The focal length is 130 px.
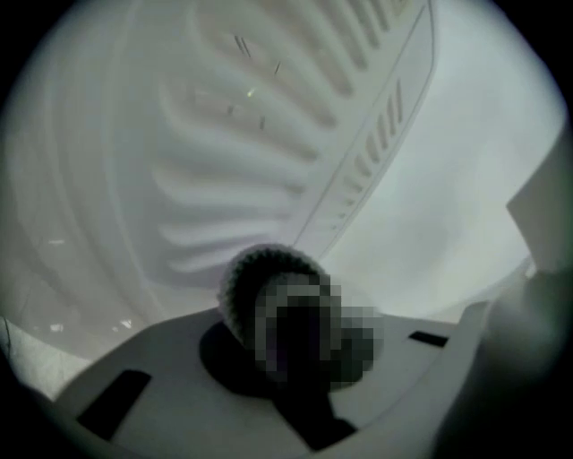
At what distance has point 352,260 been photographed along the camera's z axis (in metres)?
0.416

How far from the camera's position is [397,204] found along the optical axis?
30.5cm

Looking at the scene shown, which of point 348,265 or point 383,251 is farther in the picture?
point 348,265

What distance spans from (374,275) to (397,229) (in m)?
0.160

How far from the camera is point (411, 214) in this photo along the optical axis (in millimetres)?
284

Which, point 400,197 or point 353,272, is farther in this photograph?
point 353,272

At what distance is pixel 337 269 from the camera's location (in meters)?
0.454

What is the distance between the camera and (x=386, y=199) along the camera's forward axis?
325mm

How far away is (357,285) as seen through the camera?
1.341 ft

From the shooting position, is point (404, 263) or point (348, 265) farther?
point (348, 265)

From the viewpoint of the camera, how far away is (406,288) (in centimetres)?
30.1

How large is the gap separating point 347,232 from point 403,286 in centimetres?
24.2

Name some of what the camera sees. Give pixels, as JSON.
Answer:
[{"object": "cloth", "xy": [260, 278]}]

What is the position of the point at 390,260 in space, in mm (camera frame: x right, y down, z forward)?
(308, 92, 333)

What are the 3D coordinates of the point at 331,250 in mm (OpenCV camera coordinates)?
(164, 77, 463)

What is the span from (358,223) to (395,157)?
8.78 inches

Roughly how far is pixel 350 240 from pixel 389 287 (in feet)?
0.635

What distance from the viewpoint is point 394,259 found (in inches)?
12.80
